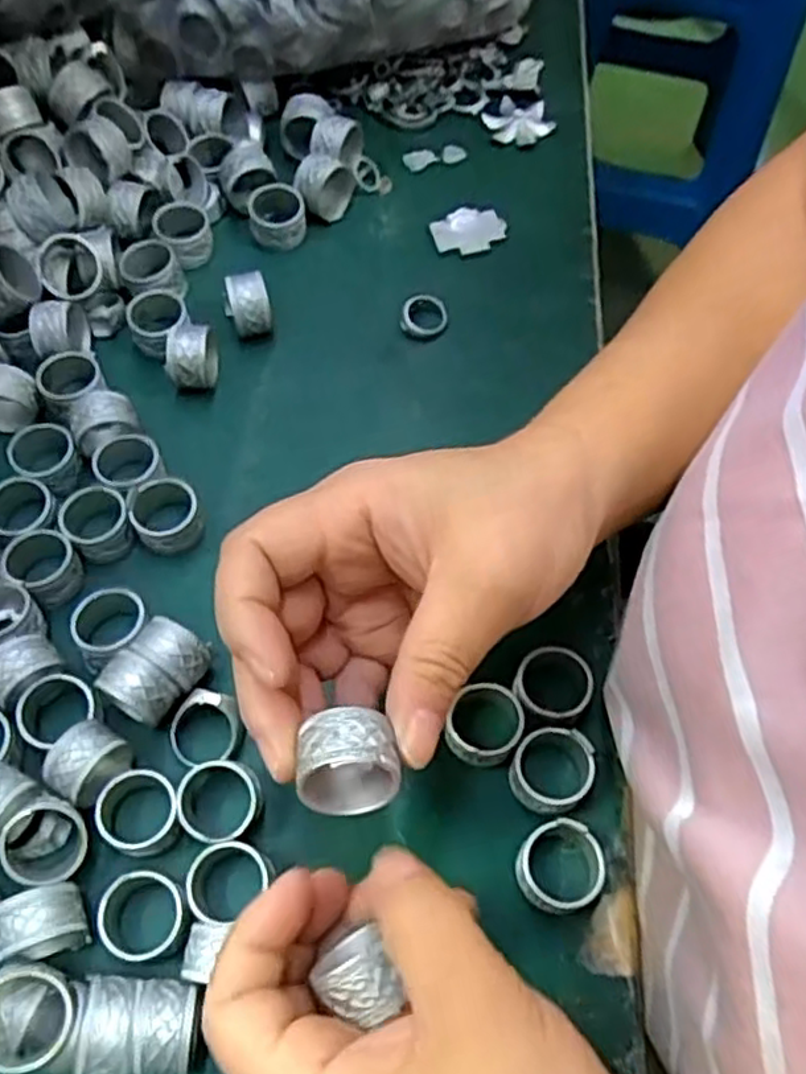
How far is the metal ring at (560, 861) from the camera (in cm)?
28.0
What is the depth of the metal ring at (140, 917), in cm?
27.6
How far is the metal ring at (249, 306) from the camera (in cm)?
38.3
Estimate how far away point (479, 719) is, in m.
0.29
